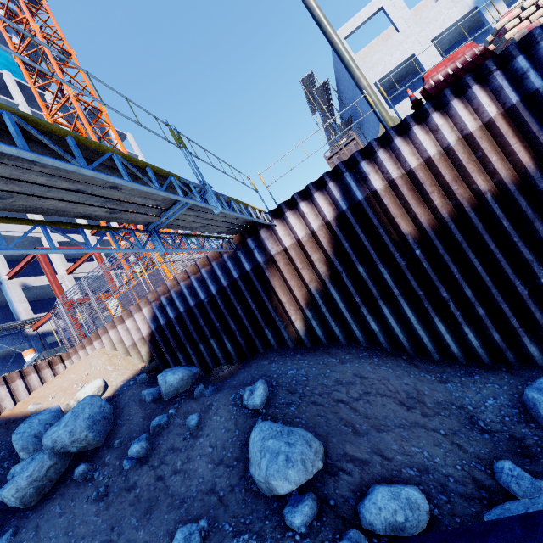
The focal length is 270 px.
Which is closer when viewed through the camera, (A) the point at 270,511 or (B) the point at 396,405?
(A) the point at 270,511

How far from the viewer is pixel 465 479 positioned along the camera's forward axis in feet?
15.7

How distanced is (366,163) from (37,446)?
11948 millimetres

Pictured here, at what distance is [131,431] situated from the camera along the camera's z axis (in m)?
7.14

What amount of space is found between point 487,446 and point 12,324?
22451mm

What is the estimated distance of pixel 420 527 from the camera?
3.93m

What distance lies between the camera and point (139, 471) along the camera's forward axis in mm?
6012

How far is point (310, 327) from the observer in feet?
27.8

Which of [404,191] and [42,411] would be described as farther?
[42,411]

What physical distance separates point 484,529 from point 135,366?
10.4 meters

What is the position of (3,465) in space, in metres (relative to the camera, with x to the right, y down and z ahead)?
(-7.61, 5.51, 7.72)

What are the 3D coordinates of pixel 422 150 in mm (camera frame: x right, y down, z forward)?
(3961, -3180, 7141)

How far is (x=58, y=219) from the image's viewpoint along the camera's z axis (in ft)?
92.1

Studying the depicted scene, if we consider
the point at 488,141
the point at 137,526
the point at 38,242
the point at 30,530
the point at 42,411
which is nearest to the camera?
the point at 137,526

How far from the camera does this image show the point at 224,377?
8.17 meters

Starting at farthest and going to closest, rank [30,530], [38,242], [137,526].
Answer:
[38,242] > [30,530] > [137,526]

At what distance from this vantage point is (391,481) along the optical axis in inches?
183

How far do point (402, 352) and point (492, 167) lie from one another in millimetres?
5243

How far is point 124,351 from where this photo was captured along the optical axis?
35.4ft

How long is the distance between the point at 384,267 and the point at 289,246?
280 cm

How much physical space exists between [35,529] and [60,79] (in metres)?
8.04

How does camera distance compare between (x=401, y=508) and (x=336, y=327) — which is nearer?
(x=401, y=508)

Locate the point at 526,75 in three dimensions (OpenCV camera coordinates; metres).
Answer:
(5.96, -4.57, 6.34)
